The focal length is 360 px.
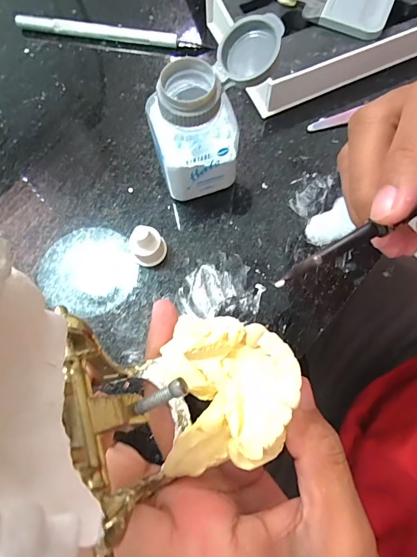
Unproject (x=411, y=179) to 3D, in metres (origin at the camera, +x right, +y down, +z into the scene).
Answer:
(0.066, -0.032, 0.117)

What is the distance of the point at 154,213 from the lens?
21.7cm

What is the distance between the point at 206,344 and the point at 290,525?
71 mm

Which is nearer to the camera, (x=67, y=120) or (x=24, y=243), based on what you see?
(x=24, y=243)

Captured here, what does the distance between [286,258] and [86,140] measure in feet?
0.48

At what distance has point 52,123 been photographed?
23.7 centimetres

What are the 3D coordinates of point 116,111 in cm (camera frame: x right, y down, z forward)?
(-6.1, -11.0, 23.8)

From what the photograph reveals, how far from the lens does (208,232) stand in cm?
21.3

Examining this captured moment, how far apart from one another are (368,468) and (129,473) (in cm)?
27.2

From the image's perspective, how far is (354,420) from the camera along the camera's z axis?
0.39 metres

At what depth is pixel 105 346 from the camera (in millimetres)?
195

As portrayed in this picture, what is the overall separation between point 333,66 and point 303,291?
0.14 metres

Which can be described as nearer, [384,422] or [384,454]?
[384,454]

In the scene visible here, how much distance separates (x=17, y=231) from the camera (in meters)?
0.21

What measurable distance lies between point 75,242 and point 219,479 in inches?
5.82

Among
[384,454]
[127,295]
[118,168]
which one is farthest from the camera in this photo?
[384,454]

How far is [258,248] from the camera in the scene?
210 millimetres

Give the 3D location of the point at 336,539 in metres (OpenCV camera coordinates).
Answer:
(0.045, 0.092, 0.128)

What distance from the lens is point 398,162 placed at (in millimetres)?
119

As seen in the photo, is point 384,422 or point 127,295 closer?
point 127,295

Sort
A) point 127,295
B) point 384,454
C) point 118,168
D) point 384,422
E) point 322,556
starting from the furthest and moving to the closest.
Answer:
point 384,422
point 384,454
point 118,168
point 127,295
point 322,556

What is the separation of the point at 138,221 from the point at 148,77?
0.350 ft

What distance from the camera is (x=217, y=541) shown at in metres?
0.12
